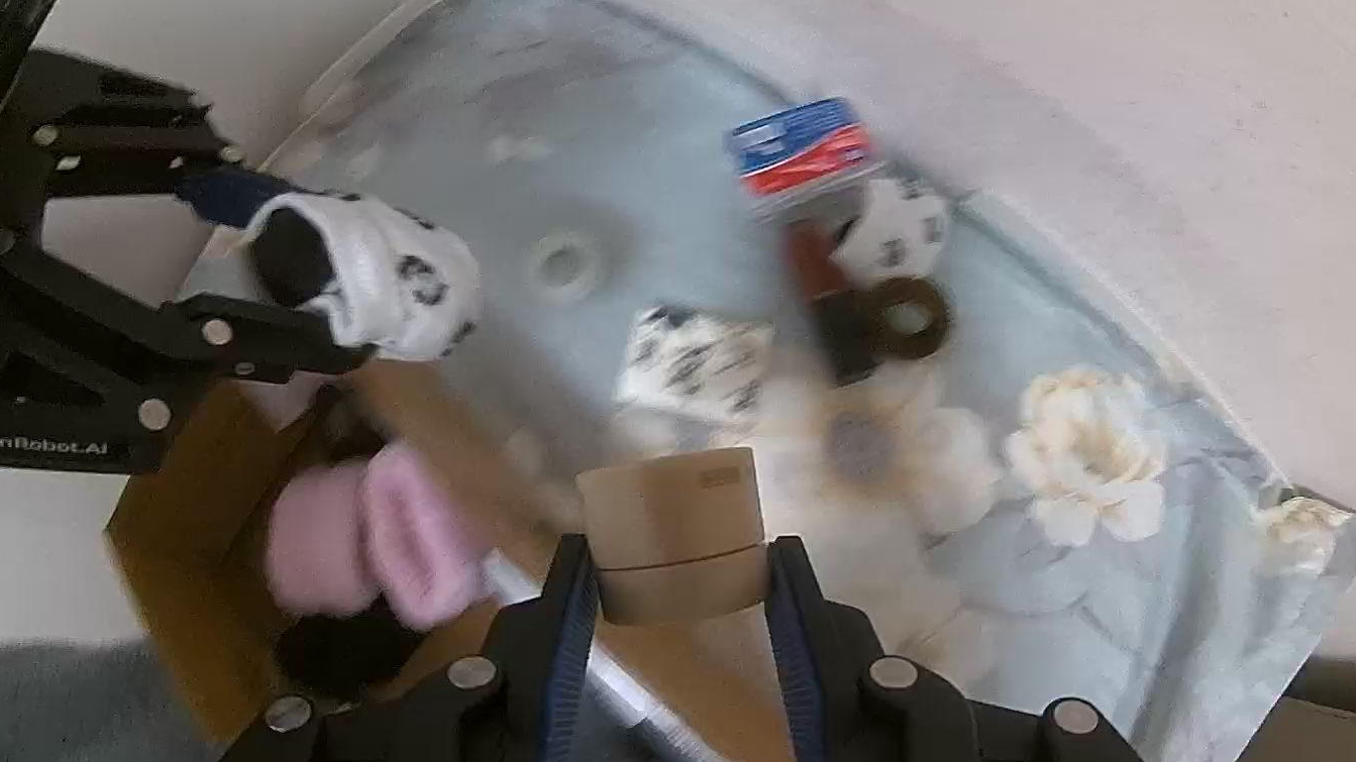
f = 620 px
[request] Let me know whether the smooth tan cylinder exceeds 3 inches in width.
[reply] no
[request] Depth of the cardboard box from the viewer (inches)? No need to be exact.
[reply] approximately 9 inches
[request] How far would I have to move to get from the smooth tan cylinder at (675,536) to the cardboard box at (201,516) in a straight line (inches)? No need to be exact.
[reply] approximately 11 inches
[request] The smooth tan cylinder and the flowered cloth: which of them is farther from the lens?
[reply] the flowered cloth
